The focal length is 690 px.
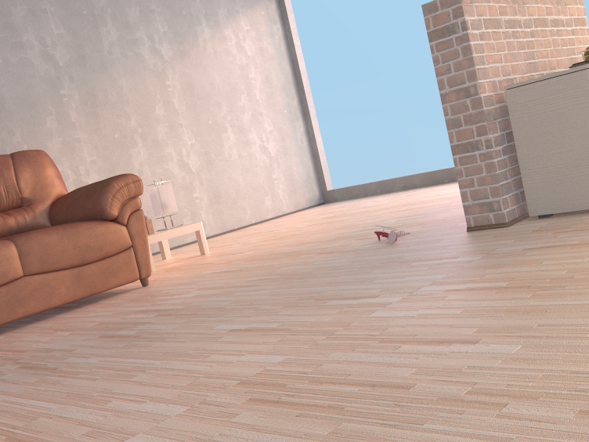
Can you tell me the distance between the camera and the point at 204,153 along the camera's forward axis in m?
6.60

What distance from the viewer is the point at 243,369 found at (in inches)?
70.0

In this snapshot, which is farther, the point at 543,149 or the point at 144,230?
the point at 144,230

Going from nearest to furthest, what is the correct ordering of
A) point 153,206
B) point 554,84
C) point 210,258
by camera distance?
point 554,84, point 210,258, point 153,206

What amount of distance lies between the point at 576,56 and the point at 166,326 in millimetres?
2741

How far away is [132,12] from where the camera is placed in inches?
244

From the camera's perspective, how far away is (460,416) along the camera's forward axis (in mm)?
1172

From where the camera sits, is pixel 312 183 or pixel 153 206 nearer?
pixel 153 206

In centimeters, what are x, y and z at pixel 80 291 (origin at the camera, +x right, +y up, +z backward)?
(-113, -37, -368)

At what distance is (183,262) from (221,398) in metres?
3.31

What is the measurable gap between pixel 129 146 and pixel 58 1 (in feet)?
4.23

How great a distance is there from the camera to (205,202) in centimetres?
654

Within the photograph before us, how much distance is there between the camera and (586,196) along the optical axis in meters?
2.94

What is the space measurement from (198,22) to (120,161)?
170 cm

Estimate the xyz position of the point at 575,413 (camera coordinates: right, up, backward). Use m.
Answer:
(0.44, -0.30, -1.08)

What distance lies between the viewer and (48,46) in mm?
5600

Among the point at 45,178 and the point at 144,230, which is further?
the point at 45,178

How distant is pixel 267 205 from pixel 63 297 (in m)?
3.65

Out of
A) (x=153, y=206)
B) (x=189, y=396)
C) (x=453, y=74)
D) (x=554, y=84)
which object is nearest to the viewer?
(x=189, y=396)

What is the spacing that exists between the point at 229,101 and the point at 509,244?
4.66 metres

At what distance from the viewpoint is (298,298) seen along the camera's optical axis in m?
2.55

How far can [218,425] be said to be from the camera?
4.63 feet

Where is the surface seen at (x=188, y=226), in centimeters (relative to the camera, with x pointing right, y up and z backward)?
(-76, -4, -498)
